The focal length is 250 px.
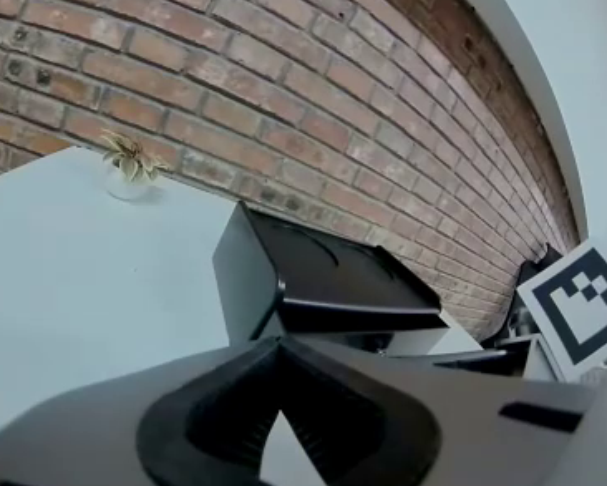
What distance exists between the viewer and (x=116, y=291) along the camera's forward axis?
17.1 centimetres

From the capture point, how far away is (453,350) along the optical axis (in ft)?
1.257

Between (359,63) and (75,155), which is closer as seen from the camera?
(75,155)

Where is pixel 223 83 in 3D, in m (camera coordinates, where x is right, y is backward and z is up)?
(-0.138, -0.370, 0.280)

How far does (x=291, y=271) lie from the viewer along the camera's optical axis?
0.202m

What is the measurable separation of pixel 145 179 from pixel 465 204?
0.861 m

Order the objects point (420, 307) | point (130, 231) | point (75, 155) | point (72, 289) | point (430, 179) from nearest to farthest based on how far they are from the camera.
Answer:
point (72, 289) < point (130, 231) < point (420, 307) < point (75, 155) < point (430, 179)

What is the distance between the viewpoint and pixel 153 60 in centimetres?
30.7

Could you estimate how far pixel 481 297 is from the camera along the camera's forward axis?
1.123 meters

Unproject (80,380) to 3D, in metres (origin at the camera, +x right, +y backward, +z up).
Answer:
(-0.125, -0.105, -0.086)

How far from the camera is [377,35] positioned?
40.7 cm

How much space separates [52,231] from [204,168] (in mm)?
304

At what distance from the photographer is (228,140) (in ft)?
1.390

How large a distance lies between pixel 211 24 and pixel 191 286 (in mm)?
426

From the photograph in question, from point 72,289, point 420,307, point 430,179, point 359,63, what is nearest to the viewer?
point 72,289

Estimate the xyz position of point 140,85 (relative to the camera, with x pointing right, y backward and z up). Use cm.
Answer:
(-27.7, -32.0, 26.7)

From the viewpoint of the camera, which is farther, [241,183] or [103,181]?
[241,183]

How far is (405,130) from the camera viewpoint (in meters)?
0.540

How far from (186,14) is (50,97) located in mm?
291

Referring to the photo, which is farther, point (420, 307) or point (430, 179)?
point (430, 179)

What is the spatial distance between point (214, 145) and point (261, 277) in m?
0.346

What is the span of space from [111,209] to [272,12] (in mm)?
425

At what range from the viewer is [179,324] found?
0.184 meters
